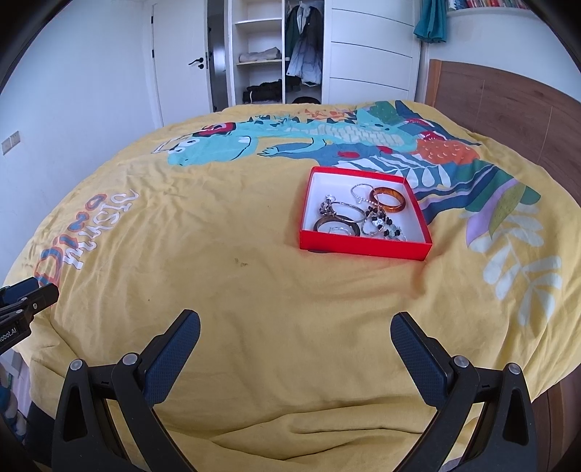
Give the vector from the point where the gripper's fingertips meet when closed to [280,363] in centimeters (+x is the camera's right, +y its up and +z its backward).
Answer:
(-1.8, -8.5, -8.3)

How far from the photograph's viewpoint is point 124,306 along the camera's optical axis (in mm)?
241

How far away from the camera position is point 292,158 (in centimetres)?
55.1

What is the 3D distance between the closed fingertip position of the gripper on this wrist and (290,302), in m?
0.14

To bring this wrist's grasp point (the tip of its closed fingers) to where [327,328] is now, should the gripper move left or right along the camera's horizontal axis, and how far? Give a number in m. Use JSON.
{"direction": "right", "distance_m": 0.035}

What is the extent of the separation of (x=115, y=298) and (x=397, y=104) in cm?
131.1

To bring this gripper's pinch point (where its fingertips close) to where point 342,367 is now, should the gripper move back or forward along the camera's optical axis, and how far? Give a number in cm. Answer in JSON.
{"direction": "forward", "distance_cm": 7.8}

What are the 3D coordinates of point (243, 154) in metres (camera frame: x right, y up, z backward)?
(-0.149, 0.265, -0.590)

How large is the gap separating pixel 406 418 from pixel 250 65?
2236 mm

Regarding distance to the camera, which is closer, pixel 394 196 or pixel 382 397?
pixel 382 397

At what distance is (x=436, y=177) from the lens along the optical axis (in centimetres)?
48.5

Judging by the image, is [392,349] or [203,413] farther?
[392,349]

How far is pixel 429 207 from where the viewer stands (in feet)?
1.29

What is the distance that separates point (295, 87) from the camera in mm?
1432

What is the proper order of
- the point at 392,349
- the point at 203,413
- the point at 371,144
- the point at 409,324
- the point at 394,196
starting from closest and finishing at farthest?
the point at 409,324 → the point at 203,413 → the point at 392,349 → the point at 394,196 → the point at 371,144

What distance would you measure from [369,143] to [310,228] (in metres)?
0.47

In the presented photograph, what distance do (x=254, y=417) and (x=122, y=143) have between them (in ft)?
7.88

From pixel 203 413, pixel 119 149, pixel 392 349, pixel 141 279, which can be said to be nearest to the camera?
pixel 203 413

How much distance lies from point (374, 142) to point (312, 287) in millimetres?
609

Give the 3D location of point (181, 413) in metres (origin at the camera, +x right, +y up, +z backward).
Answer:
(-0.120, -0.174, -0.165)

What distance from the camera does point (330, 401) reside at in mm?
188

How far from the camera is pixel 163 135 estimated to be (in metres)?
0.88

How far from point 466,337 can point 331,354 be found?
0.602ft

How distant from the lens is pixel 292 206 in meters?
0.41

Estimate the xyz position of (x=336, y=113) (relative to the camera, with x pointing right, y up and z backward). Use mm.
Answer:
(205, 676, -971)

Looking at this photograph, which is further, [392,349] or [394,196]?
[394,196]

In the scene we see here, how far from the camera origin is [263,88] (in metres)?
1.43
